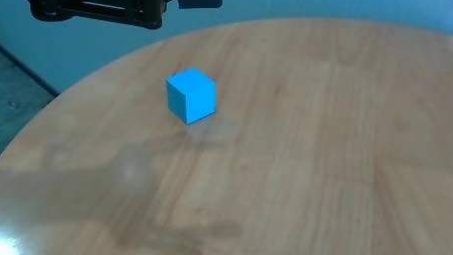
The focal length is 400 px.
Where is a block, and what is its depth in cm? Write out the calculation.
Location: (191, 88)
Edges: (168, 104), (215, 86)
Span in pixels = sqrt((215 - 168)^2 + (104 - 86)^2) = 50 px
True span: about 4.4 cm
Depth = focal length * true span / span in pixels = 400 * 4.4 / 50 = 35.2 cm
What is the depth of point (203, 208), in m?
0.279
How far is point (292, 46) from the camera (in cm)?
43.7
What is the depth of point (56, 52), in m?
1.352
